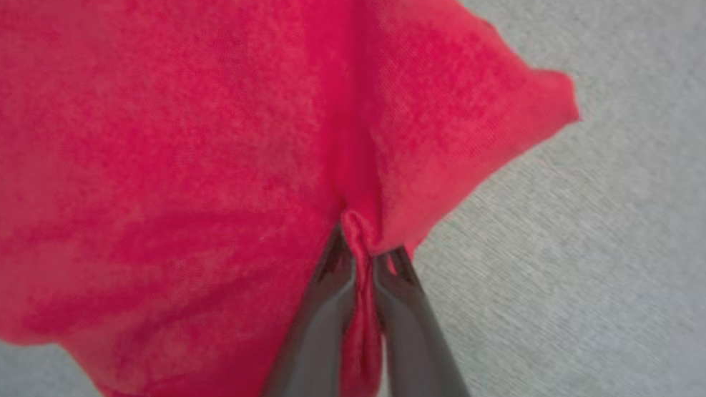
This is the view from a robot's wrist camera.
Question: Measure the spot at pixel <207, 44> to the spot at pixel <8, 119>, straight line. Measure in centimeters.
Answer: 6.6 cm.

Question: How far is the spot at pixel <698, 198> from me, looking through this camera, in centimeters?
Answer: 16.1 cm.

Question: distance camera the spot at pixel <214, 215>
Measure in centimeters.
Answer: 11.5 cm.

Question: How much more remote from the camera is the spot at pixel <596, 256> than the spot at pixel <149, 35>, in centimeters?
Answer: 4.6 cm.

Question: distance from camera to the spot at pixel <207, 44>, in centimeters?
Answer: 10.9 cm.

